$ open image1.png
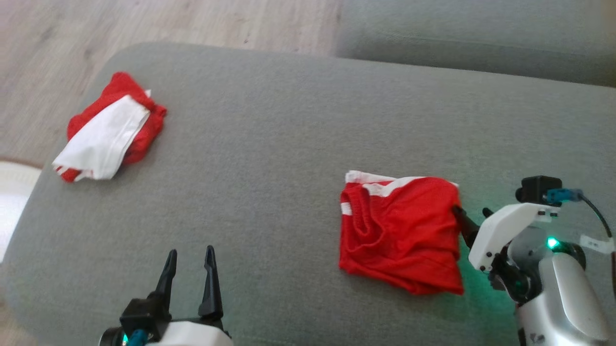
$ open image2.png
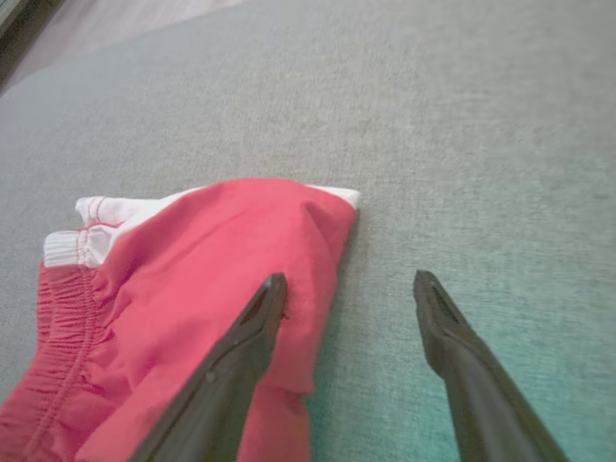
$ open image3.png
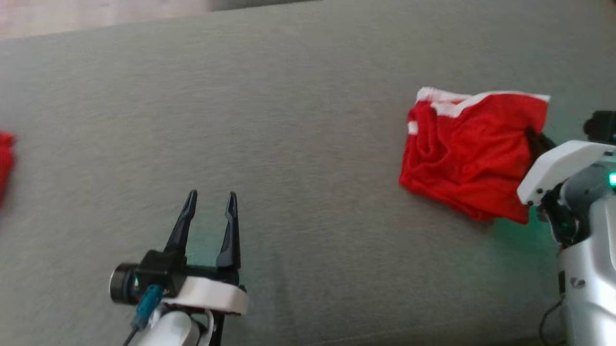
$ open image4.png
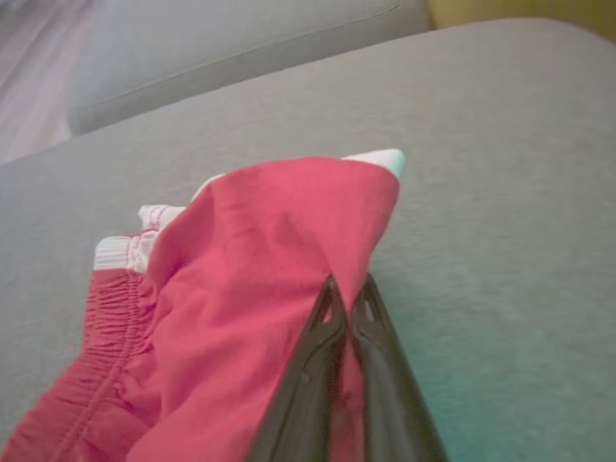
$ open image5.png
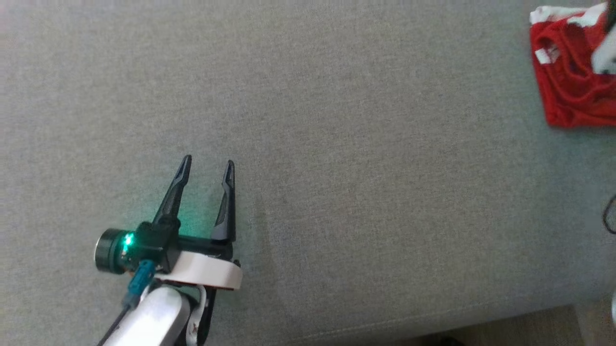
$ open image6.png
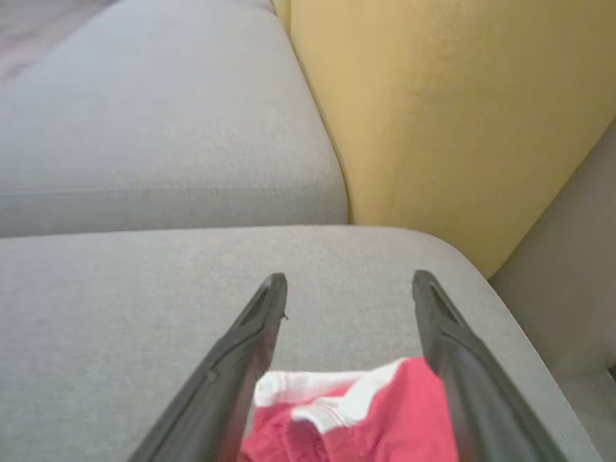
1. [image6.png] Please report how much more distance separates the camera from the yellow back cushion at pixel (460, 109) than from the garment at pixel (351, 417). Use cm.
My estimate is 17.6cm.
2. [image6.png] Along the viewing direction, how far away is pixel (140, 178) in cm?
Pixel (140, 178) sits about 41.4cm away.
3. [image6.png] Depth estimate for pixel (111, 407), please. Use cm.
The camera is 18.4cm from pixel (111, 407).
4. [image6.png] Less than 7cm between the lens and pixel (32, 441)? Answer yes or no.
No.
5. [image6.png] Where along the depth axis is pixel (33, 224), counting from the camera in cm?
Pixel (33, 224) sits about 39.5cm away.
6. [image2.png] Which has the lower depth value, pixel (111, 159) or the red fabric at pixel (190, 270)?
The red fabric at pixel (190, 270) is in front.
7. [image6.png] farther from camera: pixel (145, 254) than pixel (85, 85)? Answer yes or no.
No.
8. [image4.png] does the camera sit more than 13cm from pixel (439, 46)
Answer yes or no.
Yes.
